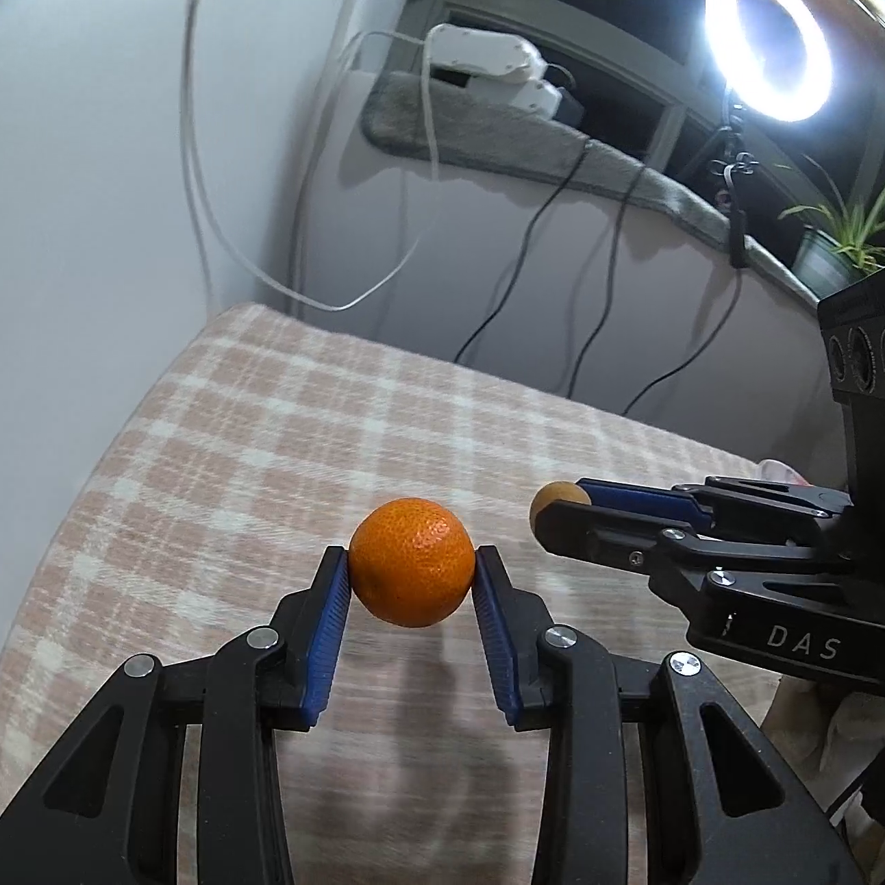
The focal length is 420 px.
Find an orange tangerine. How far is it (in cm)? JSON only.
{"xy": [412, 561], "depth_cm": 10.3}
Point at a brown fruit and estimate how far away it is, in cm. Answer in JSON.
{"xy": [557, 493], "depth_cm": 14.6}
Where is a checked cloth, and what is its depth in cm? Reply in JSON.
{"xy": [297, 433], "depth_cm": 20.0}
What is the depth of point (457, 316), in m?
0.443
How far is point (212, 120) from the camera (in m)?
0.151
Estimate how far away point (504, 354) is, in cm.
47.2
